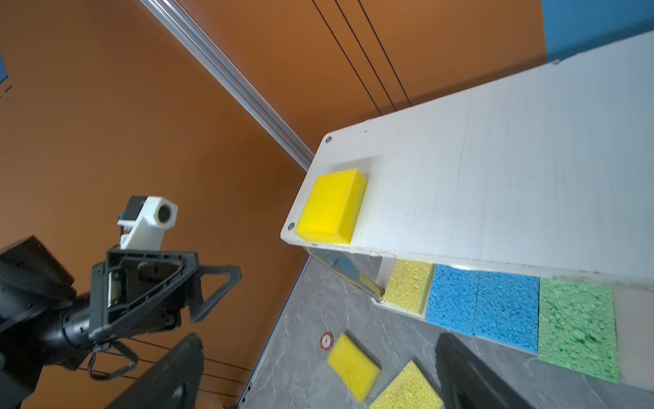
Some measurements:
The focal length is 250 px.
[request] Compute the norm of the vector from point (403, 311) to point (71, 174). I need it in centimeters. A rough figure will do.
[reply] I get 70 cm.
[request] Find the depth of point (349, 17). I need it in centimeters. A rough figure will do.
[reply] Somewhere near 41 cm.
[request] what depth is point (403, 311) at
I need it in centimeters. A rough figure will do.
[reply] 49 cm, roughly.
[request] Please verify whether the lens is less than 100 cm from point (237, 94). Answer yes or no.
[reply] yes
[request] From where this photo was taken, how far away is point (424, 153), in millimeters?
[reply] Approximately 288 mm.
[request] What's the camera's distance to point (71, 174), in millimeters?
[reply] 480 mm.
